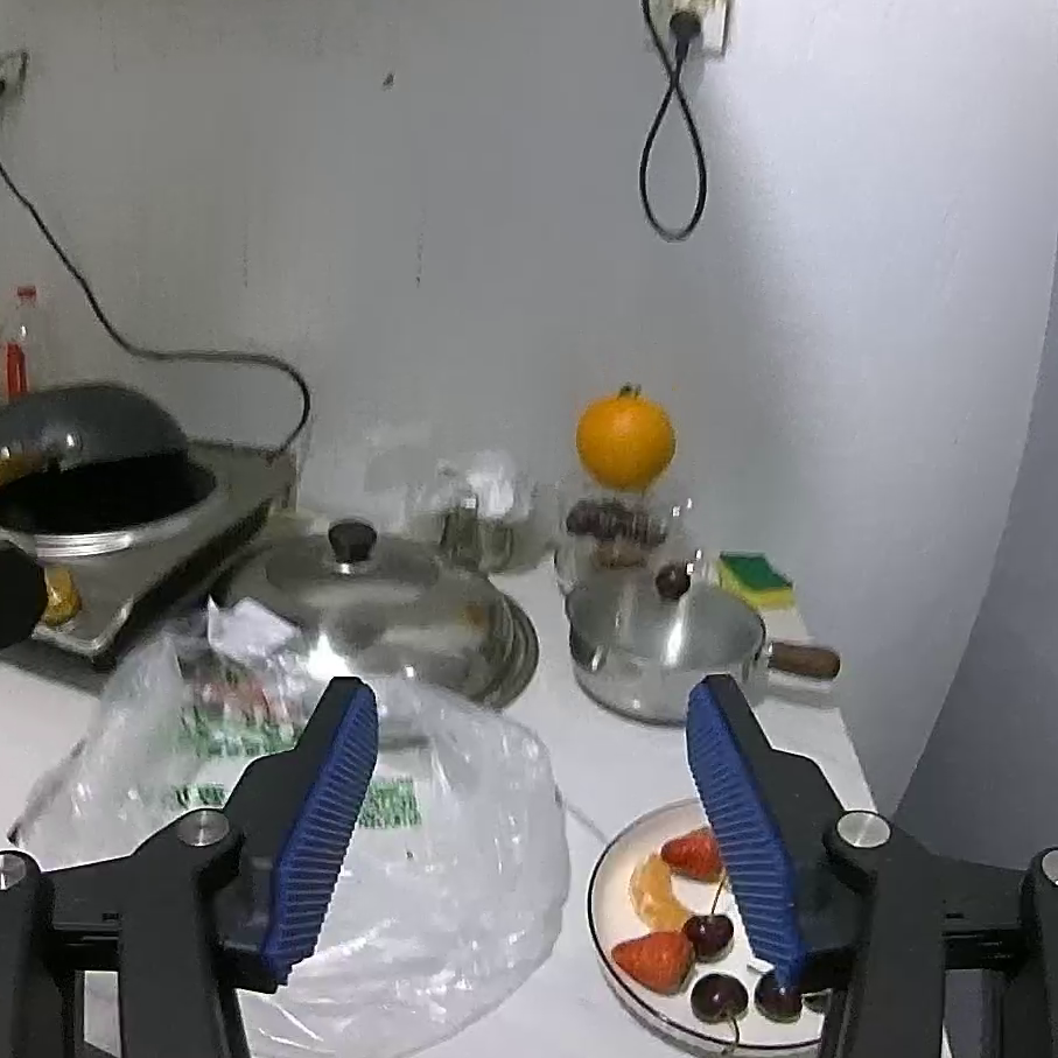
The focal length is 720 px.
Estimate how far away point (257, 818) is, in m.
0.08
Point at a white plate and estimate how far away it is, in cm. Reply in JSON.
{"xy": [764, 1041], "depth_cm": 26.0}
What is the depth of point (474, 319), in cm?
79.1
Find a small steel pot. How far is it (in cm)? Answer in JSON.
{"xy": [667, 630], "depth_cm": 60.0}
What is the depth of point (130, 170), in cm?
78.3
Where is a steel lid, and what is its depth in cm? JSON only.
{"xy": [376, 598], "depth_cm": 56.5}
